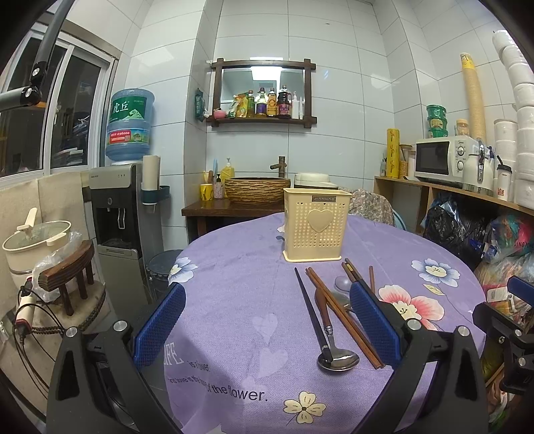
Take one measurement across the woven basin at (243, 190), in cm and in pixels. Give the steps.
Actual size ≈ 13.6 cm
Edges: (257, 177), (257, 203)
Size in the image = 203 - 177 = 26 px
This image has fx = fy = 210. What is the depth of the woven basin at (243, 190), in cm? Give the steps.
Distance = focal length × actual size / size in the image = 210 × 13.6 / 26 = 109.8 cm
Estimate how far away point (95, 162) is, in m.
0.826
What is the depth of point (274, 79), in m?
1.259
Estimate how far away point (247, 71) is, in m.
1.238
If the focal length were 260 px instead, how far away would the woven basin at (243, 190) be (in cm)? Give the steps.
Distance = focal length × actual size / size in the image = 260 × 13.6 / 26 = 136.0 cm
